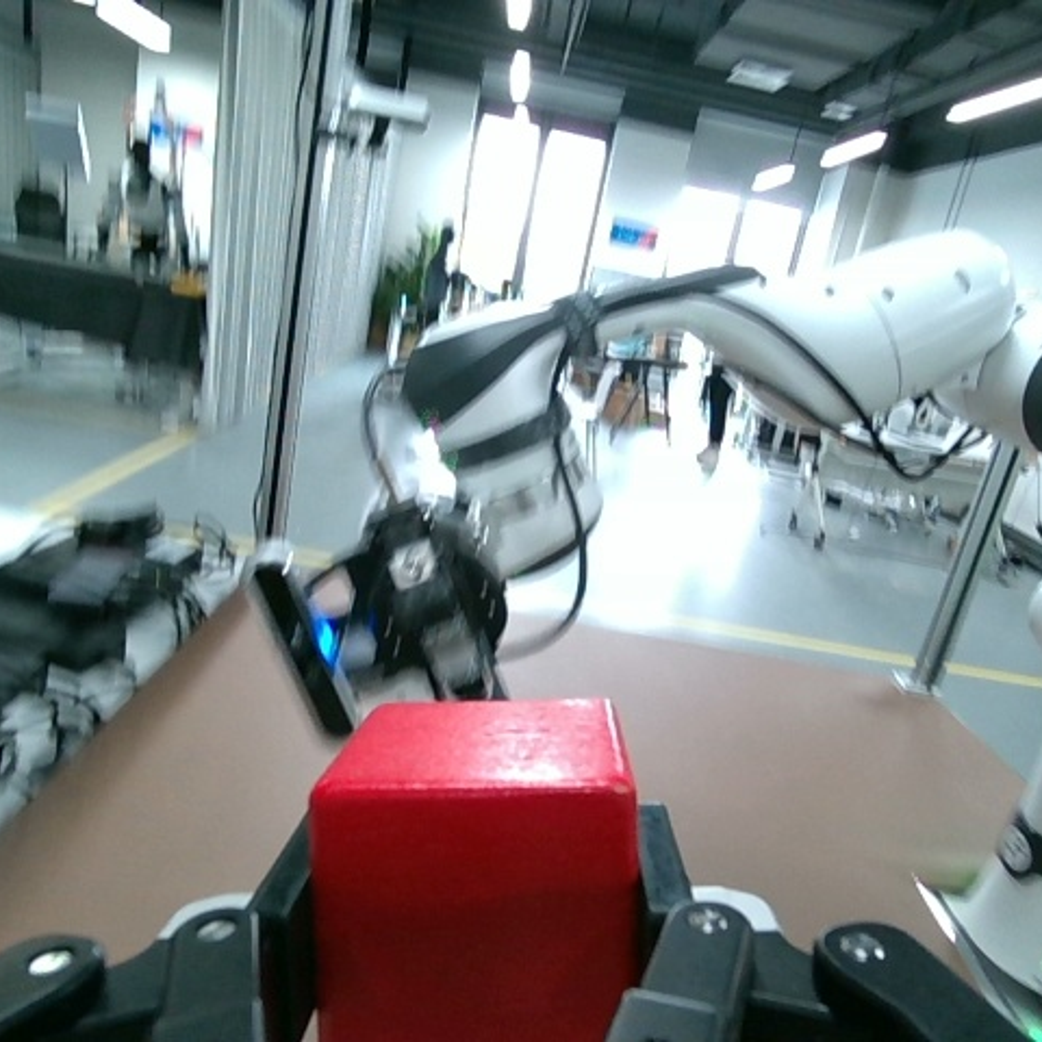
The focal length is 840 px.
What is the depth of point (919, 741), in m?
1.309
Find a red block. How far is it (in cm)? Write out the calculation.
Pixel: (474, 823)
Opposite edges: (313, 871), (637, 871)
Size in pixels = 637 - 313 = 324 px
Real size ≈ 5.0 cm
Distance from the camera = focal length × real size / size in pixels = 840 × 5.0 / 324 = 13.0 cm
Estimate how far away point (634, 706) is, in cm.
123.7
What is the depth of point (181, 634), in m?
1.165
